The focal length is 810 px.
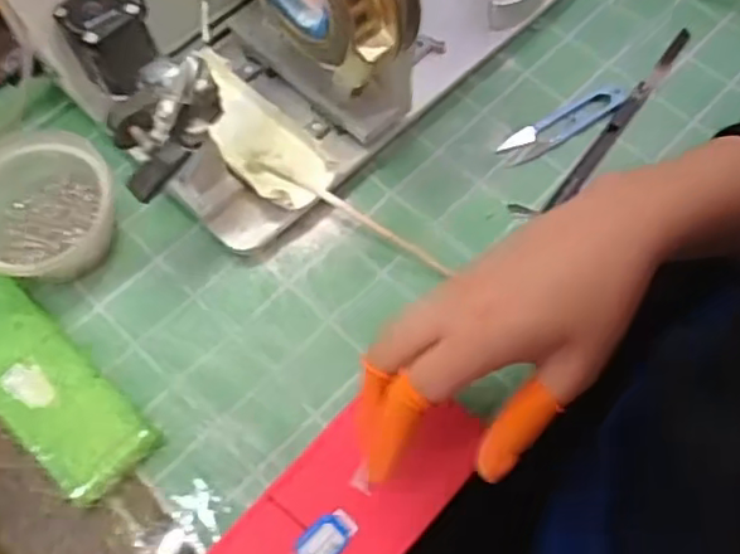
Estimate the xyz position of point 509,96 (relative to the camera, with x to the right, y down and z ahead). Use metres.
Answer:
(0.103, -0.133, 0.588)

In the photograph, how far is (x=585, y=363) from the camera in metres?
0.37

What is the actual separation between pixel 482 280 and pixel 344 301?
6.24 inches

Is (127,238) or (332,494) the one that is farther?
(127,238)

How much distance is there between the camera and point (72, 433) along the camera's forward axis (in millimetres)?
481

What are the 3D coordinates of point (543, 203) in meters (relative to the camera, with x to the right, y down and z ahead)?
(0.119, -0.050, 0.546)

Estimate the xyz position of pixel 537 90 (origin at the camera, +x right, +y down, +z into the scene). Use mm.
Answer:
(124, -138, 591)

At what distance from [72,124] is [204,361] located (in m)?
0.21

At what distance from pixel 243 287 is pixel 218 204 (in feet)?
0.18

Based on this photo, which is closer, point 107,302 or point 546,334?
point 546,334

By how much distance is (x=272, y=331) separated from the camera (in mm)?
515

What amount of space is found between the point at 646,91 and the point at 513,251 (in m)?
0.28

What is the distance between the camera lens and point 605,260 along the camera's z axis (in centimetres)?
37.1

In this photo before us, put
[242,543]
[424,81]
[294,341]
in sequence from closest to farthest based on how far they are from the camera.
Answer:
[242,543] → [294,341] → [424,81]

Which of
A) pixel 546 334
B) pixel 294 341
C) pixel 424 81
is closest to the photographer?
pixel 546 334

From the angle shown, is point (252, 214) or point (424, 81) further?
point (424, 81)

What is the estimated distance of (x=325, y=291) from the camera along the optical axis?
525mm

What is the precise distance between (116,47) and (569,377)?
333 mm

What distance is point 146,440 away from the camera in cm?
48.1

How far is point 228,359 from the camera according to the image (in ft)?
1.67

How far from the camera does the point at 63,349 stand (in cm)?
50.5

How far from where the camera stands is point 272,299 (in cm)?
52.4

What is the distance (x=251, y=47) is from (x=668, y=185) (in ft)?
1.03
